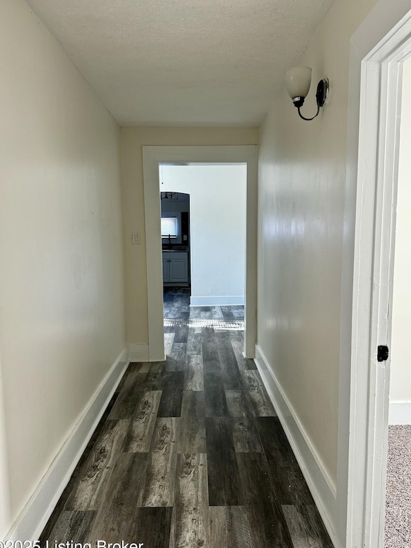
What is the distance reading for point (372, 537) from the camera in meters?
1.38

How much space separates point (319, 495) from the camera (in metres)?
1.67

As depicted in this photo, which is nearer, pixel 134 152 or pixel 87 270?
pixel 87 270

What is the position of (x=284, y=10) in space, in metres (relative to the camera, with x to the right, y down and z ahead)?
(0.35, -1.15, 1.59)

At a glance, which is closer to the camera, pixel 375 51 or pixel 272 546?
pixel 375 51

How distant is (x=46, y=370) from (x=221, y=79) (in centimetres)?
201

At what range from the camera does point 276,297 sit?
2.69m

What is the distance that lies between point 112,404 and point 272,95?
102 inches

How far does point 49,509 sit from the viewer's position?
1.64 m

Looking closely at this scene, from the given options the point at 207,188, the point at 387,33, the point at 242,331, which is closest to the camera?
the point at 387,33

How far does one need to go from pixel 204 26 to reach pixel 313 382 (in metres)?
1.81

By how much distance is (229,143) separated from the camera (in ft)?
11.6

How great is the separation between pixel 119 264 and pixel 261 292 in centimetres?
136

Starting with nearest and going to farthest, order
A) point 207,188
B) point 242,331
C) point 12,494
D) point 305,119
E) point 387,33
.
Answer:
point 387,33, point 12,494, point 305,119, point 242,331, point 207,188

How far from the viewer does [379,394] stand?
4.38ft

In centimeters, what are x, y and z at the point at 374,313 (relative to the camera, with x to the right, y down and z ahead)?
(61, 14, 131)

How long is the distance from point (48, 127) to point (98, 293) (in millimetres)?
1225

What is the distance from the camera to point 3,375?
1309 millimetres

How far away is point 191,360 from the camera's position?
376 cm

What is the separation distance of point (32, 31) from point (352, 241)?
1612 millimetres

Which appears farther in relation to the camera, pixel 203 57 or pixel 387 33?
pixel 203 57

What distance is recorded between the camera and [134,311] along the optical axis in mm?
3717

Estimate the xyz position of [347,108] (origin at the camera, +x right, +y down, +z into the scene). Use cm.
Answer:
(53, -62, 136)
